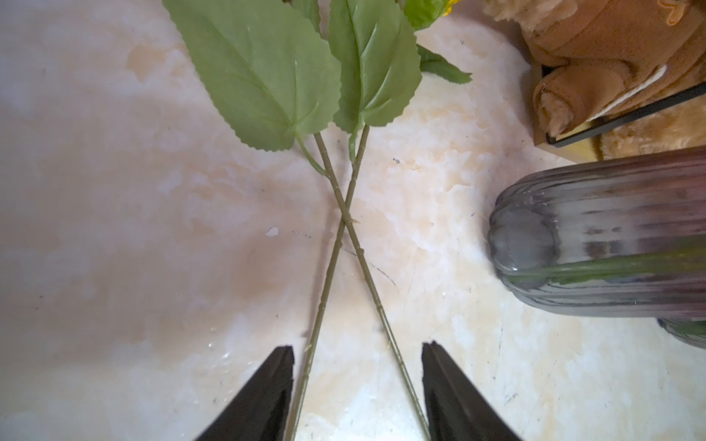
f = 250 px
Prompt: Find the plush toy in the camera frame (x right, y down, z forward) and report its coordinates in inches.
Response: (7.6, -4.8, 7.9)

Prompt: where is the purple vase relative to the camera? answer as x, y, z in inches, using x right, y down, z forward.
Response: (5.3, 0.4, 5.5)

